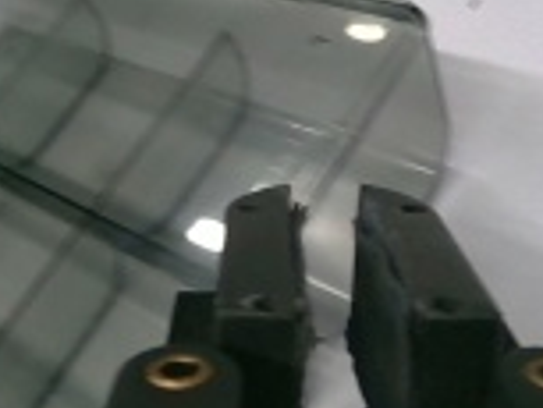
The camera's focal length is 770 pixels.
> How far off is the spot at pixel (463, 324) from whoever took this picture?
The spot at pixel (463, 324) sits about 7.3 centimeters away.
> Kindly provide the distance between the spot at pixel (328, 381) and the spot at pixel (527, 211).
Best guess: 5.8 centimeters.
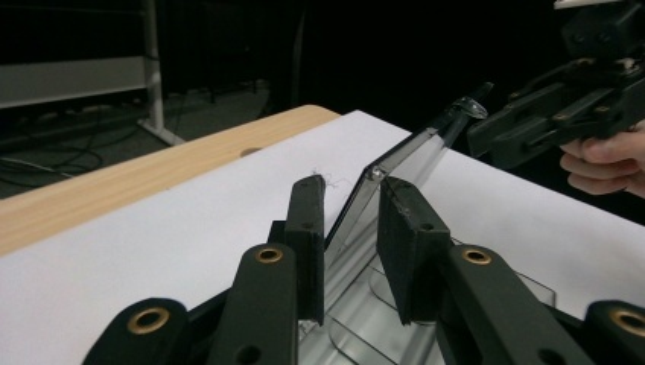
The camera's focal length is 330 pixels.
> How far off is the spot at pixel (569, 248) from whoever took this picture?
The spot at pixel (569, 248) sits about 37.5 centimeters away.
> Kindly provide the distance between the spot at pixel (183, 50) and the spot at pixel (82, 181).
Best guess: 195.8 centimeters.
